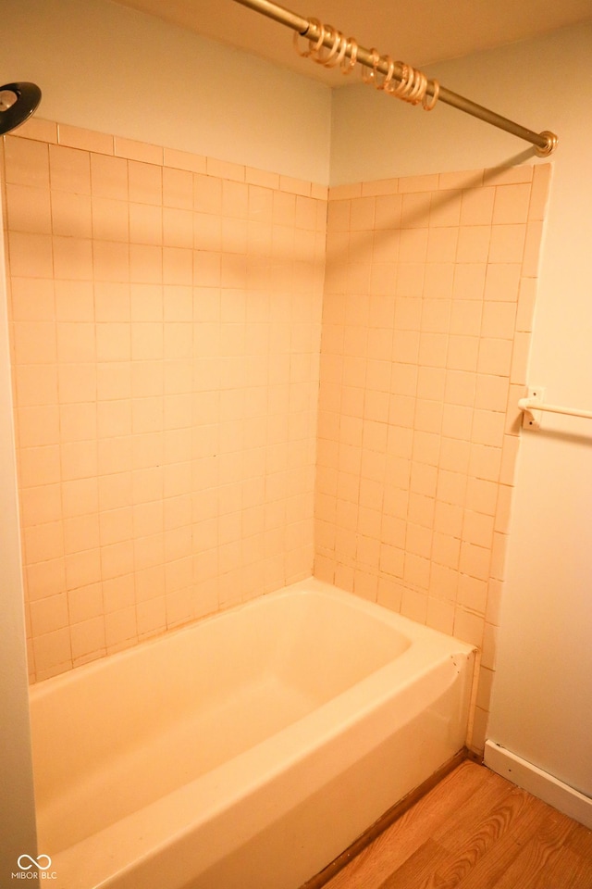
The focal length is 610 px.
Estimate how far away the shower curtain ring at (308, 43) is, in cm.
113.4
